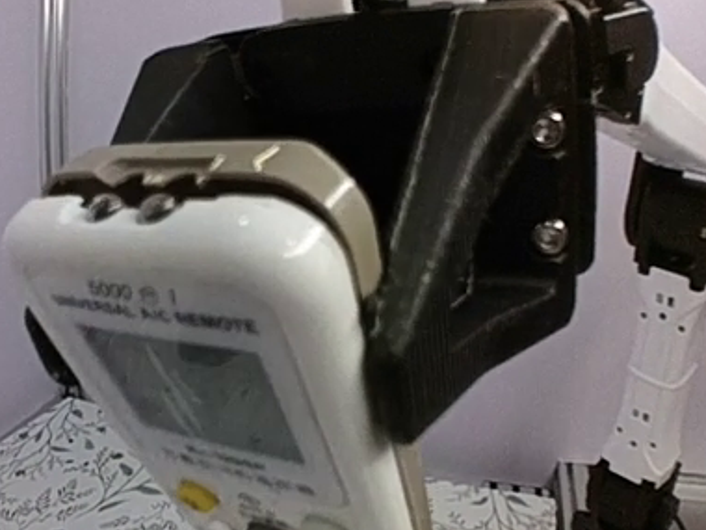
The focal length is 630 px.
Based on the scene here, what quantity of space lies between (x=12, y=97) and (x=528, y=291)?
0.824 metres

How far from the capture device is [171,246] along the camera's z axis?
6.3 centimetres

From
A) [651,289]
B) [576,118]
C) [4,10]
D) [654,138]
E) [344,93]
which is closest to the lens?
[576,118]

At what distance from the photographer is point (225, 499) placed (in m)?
0.096

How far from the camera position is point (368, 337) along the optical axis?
6.9 centimetres

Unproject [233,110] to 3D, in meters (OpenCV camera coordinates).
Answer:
(-0.026, -0.035, 0.137)

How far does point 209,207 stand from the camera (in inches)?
2.52

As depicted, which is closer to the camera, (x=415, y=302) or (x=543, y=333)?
(x=415, y=302)

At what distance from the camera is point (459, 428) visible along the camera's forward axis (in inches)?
32.00

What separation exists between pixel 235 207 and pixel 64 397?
3.112 feet

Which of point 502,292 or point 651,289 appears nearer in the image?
point 502,292

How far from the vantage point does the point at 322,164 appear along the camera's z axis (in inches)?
2.73

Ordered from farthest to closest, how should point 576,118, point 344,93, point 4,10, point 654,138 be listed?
point 4,10 > point 654,138 > point 344,93 > point 576,118

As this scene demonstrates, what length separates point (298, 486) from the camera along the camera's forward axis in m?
0.085

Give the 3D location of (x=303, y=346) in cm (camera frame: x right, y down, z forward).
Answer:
(-0.5, 0.8, 6.4)

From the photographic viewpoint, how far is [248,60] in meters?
0.137

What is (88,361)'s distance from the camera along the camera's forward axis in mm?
82

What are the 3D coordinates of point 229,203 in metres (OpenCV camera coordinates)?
(-0.013, -0.006, 0.064)

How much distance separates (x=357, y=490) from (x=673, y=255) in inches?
17.43

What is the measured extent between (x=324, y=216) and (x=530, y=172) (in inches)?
2.56

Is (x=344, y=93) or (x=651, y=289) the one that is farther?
(x=651, y=289)

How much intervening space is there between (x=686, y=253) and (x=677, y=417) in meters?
0.148

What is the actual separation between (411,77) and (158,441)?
85mm
